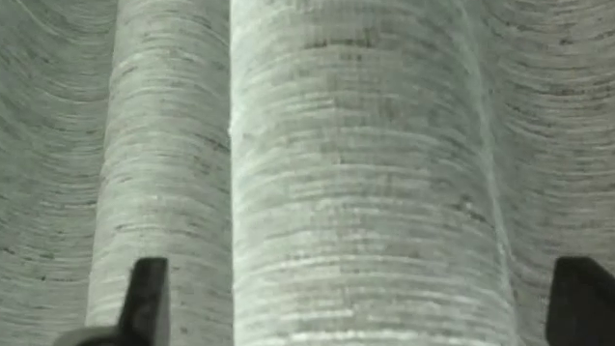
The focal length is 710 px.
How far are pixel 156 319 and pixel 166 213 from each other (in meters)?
0.169

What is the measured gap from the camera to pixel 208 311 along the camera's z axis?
284mm

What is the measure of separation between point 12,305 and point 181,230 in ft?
0.324

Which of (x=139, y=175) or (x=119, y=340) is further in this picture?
(x=139, y=175)

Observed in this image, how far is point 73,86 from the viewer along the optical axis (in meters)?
0.386

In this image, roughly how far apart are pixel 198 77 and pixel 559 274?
8.14 inches

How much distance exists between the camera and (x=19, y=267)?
329 mm

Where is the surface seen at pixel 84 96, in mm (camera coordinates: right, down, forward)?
(-126, -43, 388)

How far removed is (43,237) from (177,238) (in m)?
0.097

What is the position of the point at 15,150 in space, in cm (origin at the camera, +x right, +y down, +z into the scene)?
(-14.6, -1.2, 34.0)

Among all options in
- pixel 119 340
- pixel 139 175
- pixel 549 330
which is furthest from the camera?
pixel 139 175

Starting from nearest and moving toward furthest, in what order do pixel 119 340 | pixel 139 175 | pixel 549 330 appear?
pixel 119 340
pixel 549 330
pixel 139 175

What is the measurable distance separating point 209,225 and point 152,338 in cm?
17.6

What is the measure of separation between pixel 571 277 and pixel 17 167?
0.271m

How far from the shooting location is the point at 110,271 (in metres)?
0.277

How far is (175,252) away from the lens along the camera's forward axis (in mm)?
286

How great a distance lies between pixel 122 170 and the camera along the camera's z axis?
0.297 meters

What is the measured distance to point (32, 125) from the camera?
354 mm

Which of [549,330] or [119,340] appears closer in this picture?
[119,340]

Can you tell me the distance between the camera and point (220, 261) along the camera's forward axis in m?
0.295

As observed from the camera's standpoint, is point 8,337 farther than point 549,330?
Yes

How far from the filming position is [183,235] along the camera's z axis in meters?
0.291

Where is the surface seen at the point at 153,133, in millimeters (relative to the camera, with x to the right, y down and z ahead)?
(-68, -17, 306)
